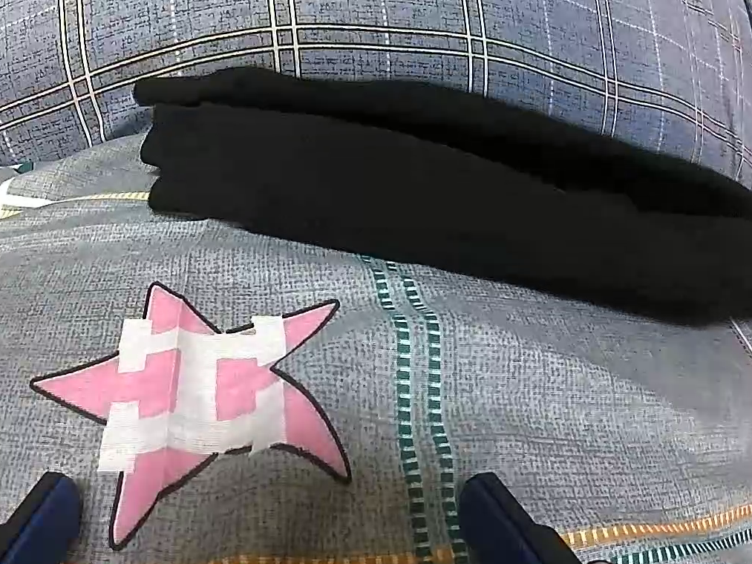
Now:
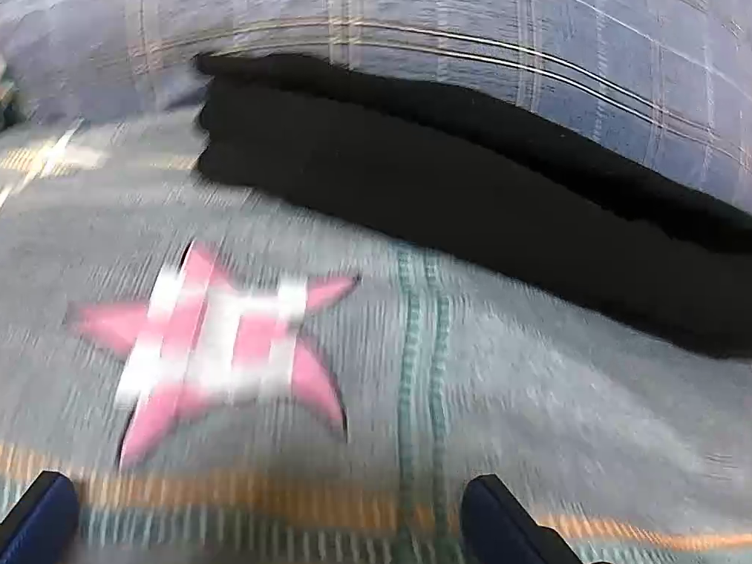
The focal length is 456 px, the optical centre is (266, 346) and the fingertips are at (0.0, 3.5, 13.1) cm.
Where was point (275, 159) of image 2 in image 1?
[232, 182]
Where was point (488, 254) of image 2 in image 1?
[467, 260]
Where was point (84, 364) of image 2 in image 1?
[59, 432]
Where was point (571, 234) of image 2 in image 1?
[548, 227]
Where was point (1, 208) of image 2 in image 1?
out of view
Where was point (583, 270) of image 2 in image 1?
[564, 262]
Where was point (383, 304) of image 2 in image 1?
[368, 329]
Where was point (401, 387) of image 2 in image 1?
[400, 415]
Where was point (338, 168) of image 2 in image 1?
[299, 187]
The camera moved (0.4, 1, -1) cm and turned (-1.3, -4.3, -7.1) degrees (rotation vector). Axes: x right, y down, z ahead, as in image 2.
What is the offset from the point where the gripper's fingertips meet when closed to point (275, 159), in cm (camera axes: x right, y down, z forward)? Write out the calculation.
In image 1: (232, 182)
Lens distortion: too large to triangulate
Depth by eye ≈ 20.5 cm
Right of the camera ≈ 0.4 cm
Down from the camera ≈ -9.0 cm
From the fingertips = (right, down, depth) − fingertips = (0.4, -9.0, 20.5) − (0.0, 3.5, 13.1) = (0.4, -12.5, 7.4) cm
Between the fingers? no
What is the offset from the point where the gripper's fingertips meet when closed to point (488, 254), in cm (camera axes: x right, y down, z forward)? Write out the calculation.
In image 1: (467, 260)
Lens distortion: too large to triangulate
Depth by eye ≈ 17.8 cm
Right of the camera ≈ 9.6 cm
Down from the camera ≈ -4.0 cm
From the fingertips = (right, down, depth) − fingertips = (9.6, -4.0, 17.8) − (0.0, 3.5, 13.1) = (9.6, -7.5, 4.7) cm
Between the fingers? no
